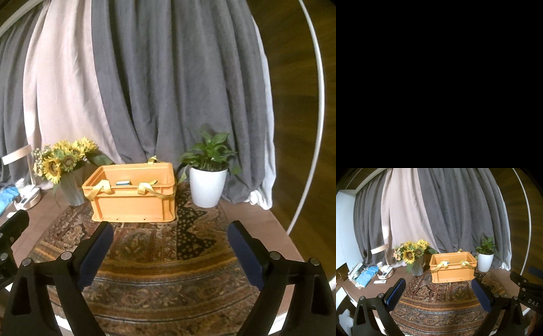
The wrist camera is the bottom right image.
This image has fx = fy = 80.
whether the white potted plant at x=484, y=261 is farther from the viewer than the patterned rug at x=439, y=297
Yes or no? yes
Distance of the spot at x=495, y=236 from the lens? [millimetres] 507mm from the camera.
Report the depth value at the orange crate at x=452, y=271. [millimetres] Depth: 477mm.
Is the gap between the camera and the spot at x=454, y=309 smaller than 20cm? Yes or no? no
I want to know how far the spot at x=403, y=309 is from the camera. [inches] It's about 12.6in away.
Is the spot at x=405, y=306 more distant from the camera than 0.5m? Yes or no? no
